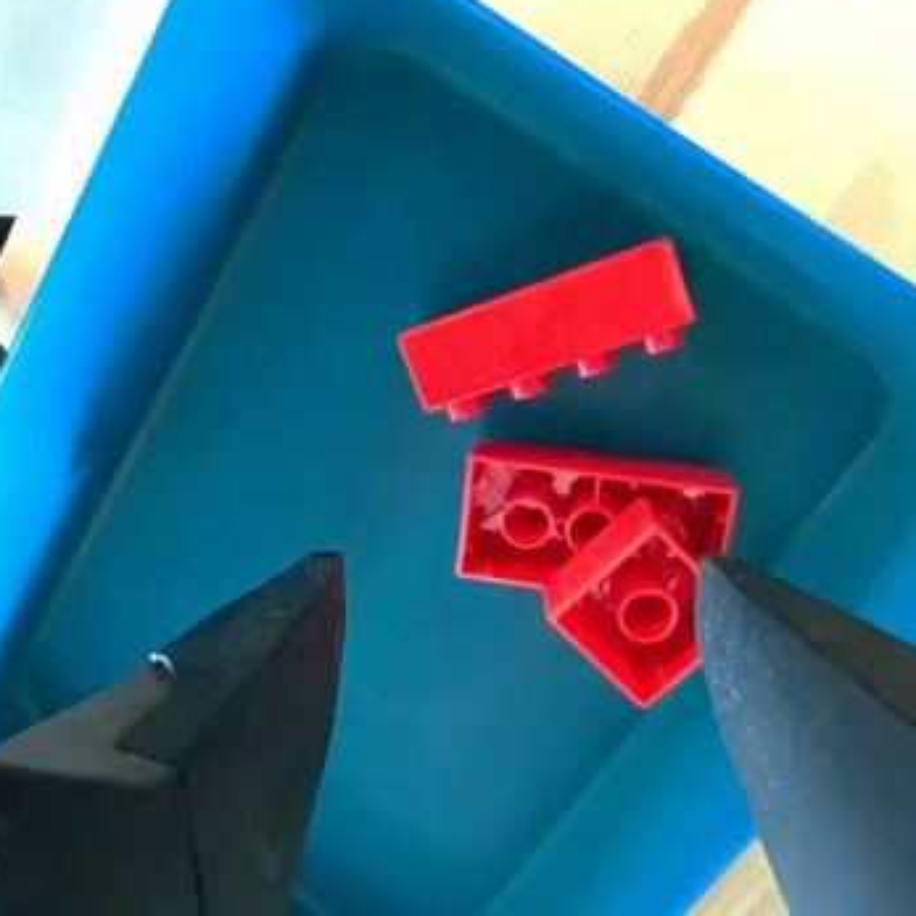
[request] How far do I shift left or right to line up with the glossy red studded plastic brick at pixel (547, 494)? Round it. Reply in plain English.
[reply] Relative to the jaws, the side-to-side position of the glossy red studded plastic brick at pixel (547, 494) is 1 cm to the right.
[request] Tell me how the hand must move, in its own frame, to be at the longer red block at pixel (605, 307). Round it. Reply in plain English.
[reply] In gripper coordinates, the offset from the fingertips to the longer red block at pixel (605, 307) is 2 cm to the right, 2 cm up and 9 cm forward.
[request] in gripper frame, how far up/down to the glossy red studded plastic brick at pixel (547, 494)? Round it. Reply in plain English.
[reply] For the arm to point straight at the glossy red studded plastic brick at pixel (547, 494), its up/down shift in the gripper's own frame is 3 cm down.
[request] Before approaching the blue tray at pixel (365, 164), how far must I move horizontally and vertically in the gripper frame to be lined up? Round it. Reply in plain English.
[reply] The sideways and vertical offset from the gripper's axis to the blue tray at pixel (365, 164) is 3 cm to the left and 5 cm up.
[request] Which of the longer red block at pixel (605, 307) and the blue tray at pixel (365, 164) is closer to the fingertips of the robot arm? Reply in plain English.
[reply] Of the longer red block at pixel (605, 307) and the blue tray, the manipulator's fingertips sit nearer to the longer red block.
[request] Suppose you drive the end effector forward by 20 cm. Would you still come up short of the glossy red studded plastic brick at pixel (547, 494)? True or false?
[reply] False.
